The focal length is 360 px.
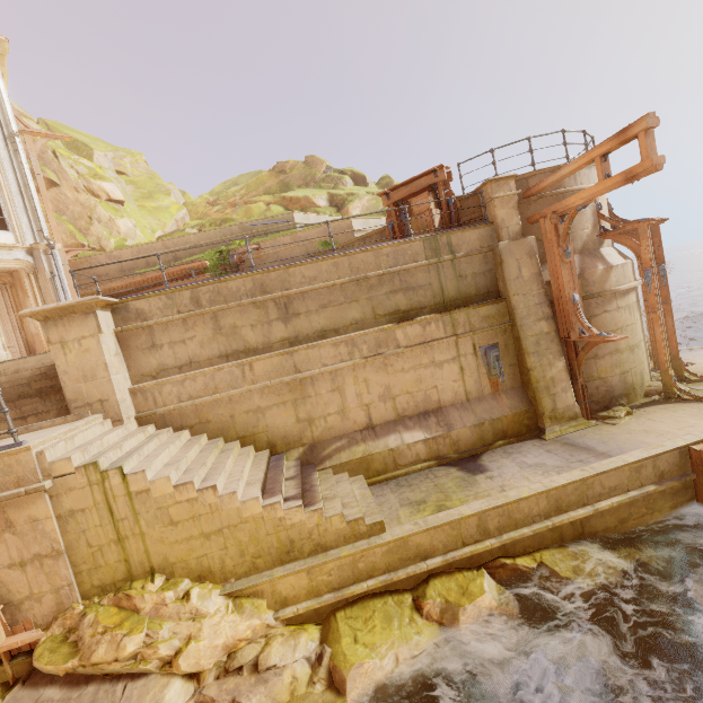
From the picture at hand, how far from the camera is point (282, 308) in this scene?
30.4 feet

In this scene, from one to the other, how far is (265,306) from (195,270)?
8.98m

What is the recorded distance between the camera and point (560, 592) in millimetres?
6751

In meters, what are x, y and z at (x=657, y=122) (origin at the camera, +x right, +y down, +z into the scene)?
(5.61, -4.21, 6.64)

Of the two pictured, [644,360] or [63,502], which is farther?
[644,360]

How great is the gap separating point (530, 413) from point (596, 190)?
5.59 meters

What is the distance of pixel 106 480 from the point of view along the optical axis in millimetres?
6181

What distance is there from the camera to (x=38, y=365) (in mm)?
9879

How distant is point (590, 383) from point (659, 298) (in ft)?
9.48

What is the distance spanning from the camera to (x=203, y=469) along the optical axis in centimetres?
706

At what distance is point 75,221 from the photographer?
19416 mm

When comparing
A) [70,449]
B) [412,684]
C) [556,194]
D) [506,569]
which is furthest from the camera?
[556,194]

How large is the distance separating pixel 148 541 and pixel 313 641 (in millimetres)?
3397

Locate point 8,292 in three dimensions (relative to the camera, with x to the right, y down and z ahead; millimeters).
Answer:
(-15046, -2582, 15736)

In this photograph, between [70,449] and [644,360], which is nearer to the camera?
[70,449]

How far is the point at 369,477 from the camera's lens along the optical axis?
9.24 m

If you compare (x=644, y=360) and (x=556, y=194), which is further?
(x=644, y=360)

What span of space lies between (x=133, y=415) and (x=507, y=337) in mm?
9800

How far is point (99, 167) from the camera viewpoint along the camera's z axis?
23583mm

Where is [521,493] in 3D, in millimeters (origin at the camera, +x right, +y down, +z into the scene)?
(3415, 2848, 7279)

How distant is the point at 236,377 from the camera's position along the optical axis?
29.5ft

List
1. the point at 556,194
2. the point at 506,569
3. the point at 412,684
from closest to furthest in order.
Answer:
the point at 412,684, the point at 506,569, the point at 556,194

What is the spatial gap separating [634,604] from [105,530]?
9941mm
